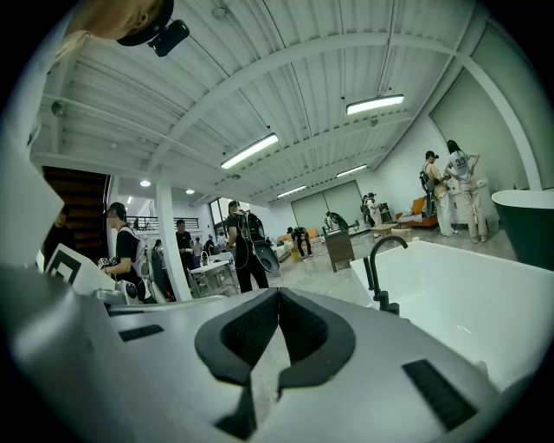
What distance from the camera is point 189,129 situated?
1.54 metres

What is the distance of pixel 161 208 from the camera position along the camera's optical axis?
6.317 ft

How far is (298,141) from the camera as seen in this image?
8.875 feet

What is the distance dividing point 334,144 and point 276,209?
3.14 meters

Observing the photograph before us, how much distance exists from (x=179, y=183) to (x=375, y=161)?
6507 millimetres

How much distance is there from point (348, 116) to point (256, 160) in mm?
2309

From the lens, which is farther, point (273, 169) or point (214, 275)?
point (273, 169)

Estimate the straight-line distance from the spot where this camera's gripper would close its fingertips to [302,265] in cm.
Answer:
387.3

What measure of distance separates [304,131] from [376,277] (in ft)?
9.53

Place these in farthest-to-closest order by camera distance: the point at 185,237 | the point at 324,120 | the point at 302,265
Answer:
the point at 302,265 → the point at 185,237 → the point at 324,120

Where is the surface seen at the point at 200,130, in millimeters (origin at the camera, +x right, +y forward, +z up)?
(-1245, 1646, 1463)

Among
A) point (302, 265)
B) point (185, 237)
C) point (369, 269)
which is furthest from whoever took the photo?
point (302, 265)

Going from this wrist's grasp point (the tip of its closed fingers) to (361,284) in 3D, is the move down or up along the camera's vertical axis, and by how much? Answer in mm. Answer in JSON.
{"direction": "down", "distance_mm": 359}

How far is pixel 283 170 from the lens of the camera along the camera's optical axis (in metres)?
4.00

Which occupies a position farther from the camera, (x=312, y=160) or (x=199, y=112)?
(x=312, y=160)

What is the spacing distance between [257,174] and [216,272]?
2.87m

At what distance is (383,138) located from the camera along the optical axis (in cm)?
305.6

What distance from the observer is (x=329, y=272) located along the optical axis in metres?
2.56

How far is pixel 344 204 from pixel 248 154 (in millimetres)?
4095

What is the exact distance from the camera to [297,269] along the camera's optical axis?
136.14 inches

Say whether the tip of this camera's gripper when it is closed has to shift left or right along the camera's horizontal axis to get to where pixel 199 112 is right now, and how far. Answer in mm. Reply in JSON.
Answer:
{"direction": "left", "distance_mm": 1000}

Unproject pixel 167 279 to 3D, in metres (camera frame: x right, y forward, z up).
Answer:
(-2.224, 2.023, -1.159)

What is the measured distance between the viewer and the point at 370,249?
117.89 inches

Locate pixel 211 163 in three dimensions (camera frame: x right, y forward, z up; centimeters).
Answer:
(-149.1, 258.8, 129.4)

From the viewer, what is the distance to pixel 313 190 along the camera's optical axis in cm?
508.3

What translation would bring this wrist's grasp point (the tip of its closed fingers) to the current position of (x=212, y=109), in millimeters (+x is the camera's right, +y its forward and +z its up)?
(-920, 1272, 1632)
